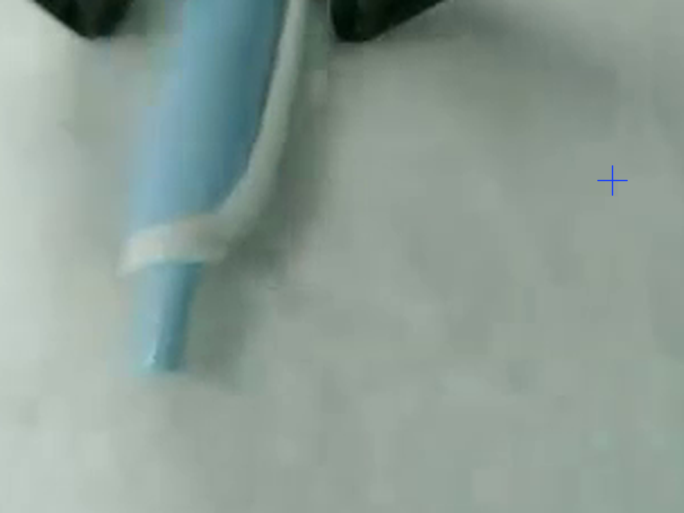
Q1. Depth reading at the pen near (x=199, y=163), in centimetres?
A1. 13.2 centimetres.

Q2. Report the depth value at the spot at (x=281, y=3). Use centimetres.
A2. 13.2 centimetres.

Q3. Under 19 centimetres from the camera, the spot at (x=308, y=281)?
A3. Yes.

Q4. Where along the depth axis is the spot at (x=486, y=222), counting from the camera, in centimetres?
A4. 13.6 centimetres.

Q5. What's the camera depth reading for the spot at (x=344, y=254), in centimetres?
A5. 13.5 centimetres.

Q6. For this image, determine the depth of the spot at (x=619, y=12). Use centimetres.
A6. 14.3 centimetres.

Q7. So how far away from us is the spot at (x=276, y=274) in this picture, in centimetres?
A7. 13.4 centimetres.

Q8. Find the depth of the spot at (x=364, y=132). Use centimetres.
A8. 13.7 centimetres.

